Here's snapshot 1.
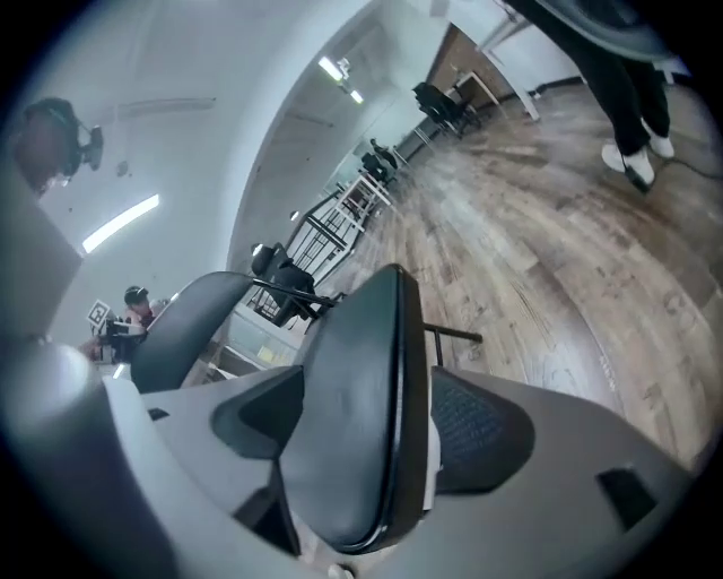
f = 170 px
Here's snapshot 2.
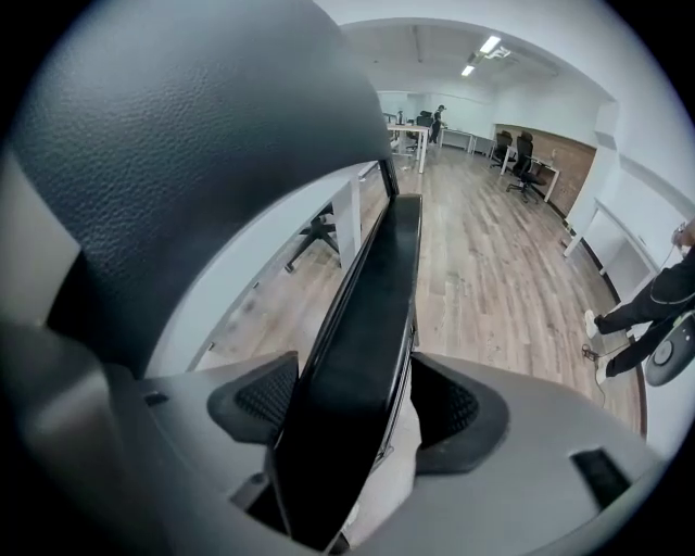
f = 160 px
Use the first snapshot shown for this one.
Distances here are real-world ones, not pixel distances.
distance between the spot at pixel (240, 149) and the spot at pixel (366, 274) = 298 cm
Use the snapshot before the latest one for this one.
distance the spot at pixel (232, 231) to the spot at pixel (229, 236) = 22 cm
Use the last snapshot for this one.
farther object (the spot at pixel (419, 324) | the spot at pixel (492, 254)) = the spot at pixel (492, 254)
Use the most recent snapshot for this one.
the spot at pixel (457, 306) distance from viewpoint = 87 cm
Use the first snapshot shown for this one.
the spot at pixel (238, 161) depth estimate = 211 cm
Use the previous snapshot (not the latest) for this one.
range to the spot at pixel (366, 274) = 168 cm
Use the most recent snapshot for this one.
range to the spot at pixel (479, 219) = 146 cm
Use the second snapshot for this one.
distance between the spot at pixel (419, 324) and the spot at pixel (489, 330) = 43 cm
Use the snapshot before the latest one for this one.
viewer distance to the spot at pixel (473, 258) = 69 cm
